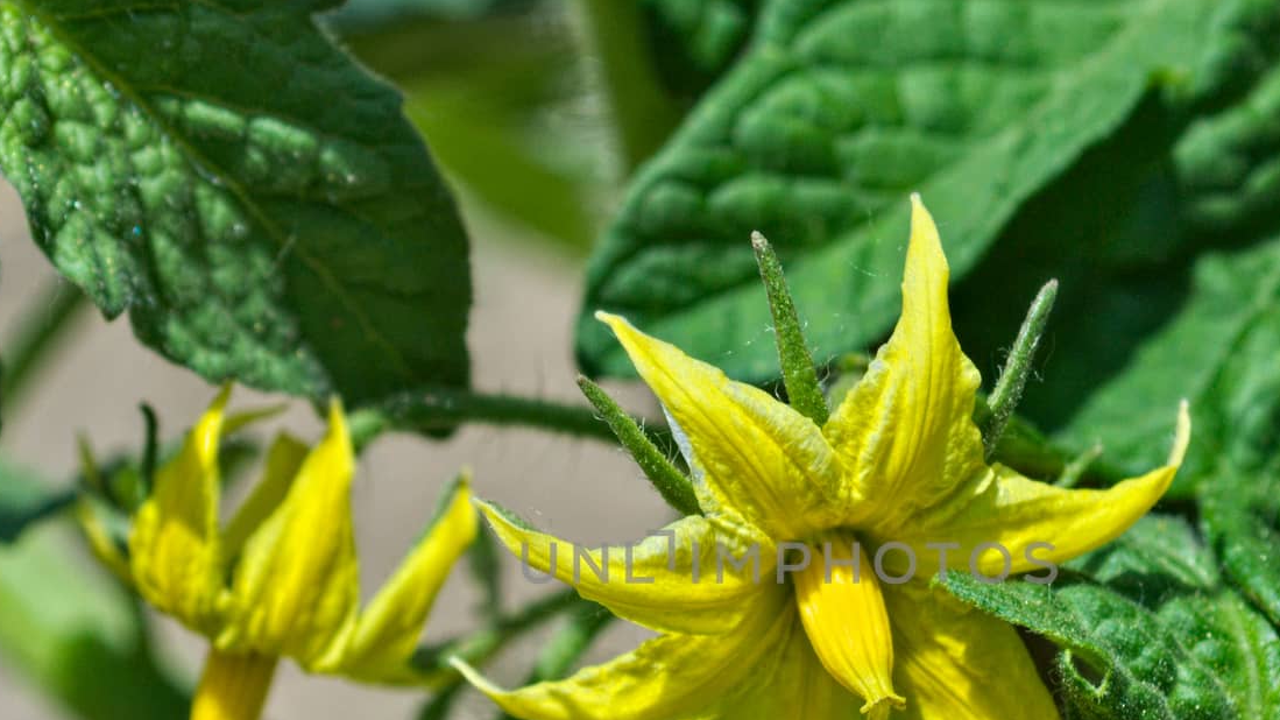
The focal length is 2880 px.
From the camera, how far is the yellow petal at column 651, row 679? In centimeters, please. 11.9
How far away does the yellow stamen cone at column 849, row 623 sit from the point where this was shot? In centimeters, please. 11.8
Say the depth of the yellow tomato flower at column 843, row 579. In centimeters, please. 11.9
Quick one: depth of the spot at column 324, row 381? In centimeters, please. 13.5
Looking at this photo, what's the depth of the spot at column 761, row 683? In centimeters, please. 12.3
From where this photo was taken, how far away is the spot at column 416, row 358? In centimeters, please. 13.7
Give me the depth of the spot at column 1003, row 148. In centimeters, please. 14.8
